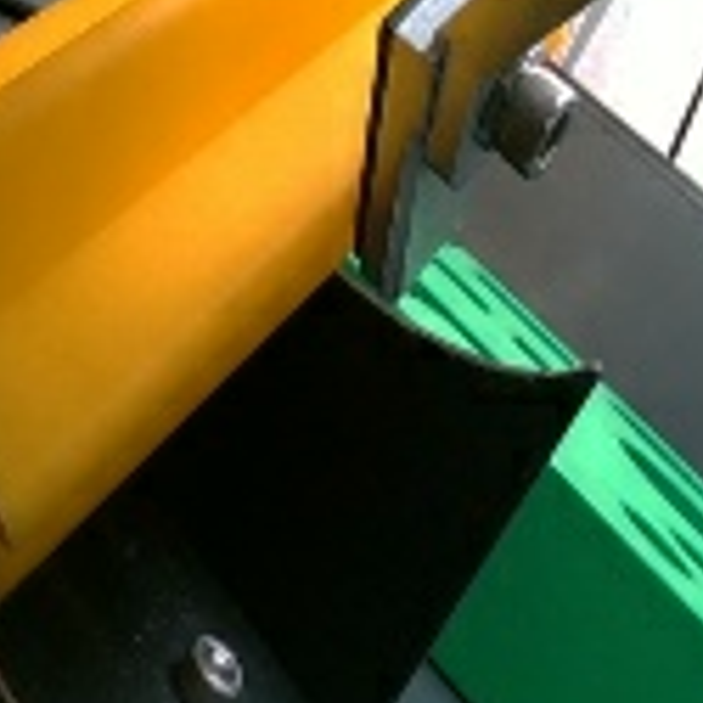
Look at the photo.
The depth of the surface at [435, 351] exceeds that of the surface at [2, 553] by 4 cm.
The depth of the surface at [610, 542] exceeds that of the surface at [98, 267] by 10 cm.
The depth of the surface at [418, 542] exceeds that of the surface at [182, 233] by 4 cm.
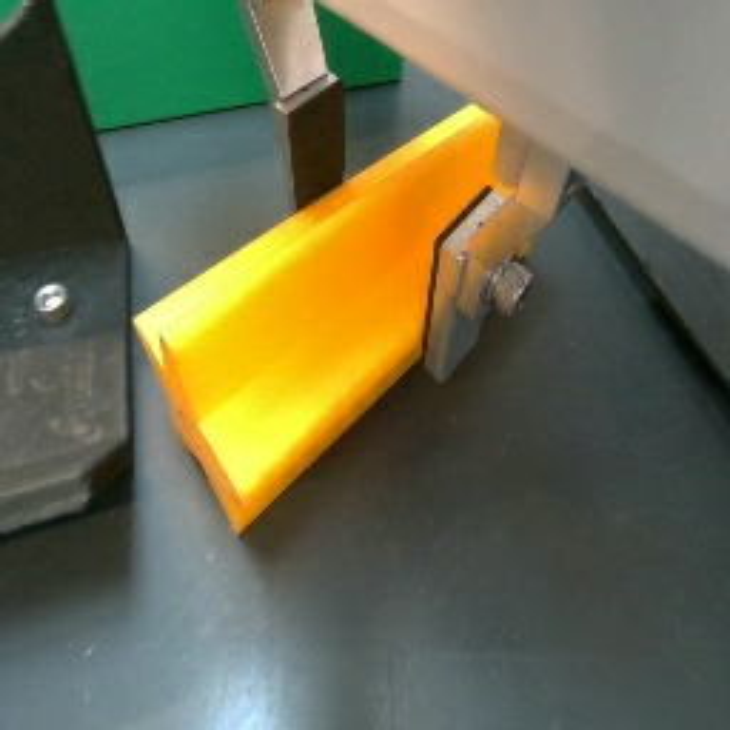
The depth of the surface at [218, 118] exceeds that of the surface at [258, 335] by 10 cm.
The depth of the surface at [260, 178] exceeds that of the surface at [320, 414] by 8 cm.
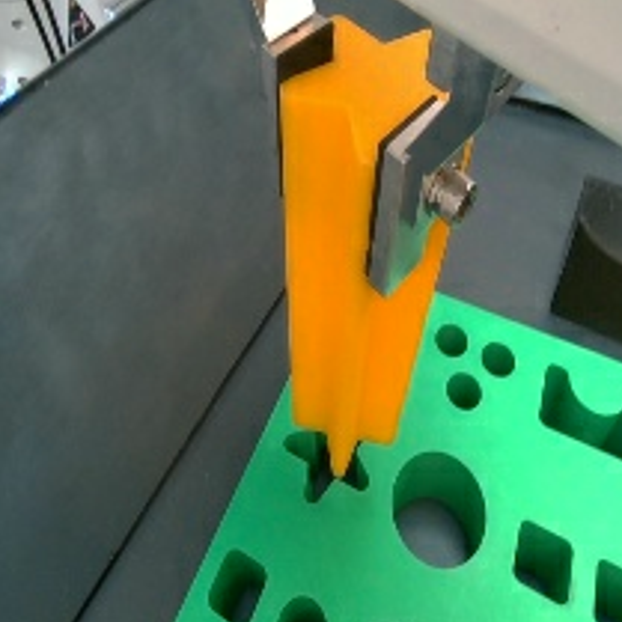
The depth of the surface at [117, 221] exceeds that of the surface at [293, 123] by 21 cm.
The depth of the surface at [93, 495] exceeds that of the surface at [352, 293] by 16 cm.
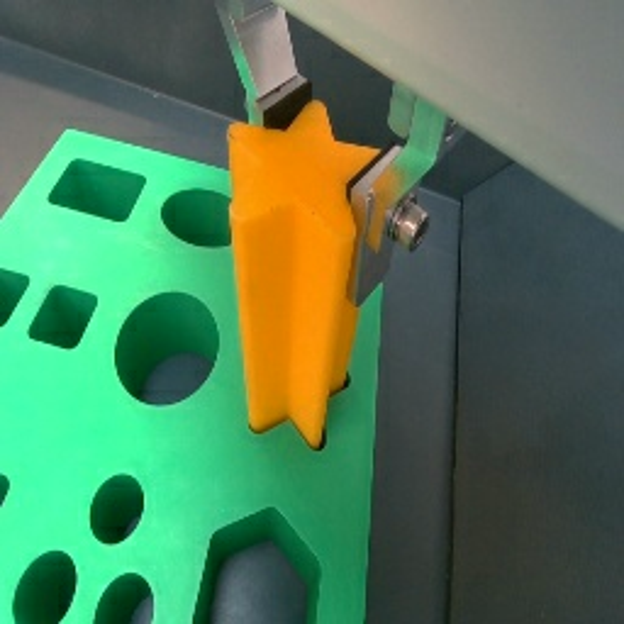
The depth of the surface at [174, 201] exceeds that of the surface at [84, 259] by 4 cm.
